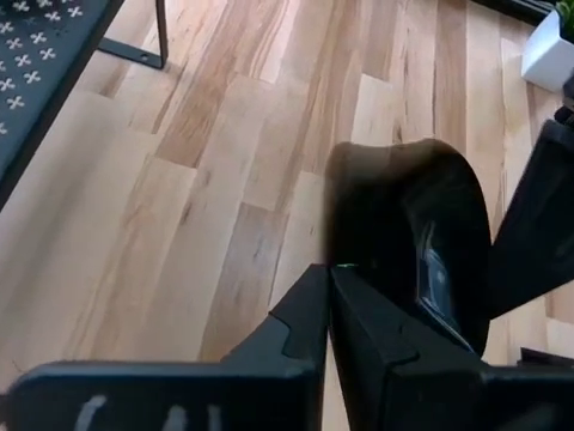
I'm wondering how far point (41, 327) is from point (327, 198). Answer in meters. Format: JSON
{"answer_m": 0.244}
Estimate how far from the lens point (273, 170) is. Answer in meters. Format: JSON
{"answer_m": 0.359}
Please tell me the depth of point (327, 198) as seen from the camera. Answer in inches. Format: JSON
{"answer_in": 14.2}
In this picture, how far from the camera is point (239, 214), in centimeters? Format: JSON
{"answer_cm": 33.4}
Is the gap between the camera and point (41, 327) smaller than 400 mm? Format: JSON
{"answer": true}
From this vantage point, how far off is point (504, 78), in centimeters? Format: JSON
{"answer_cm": 48.8}
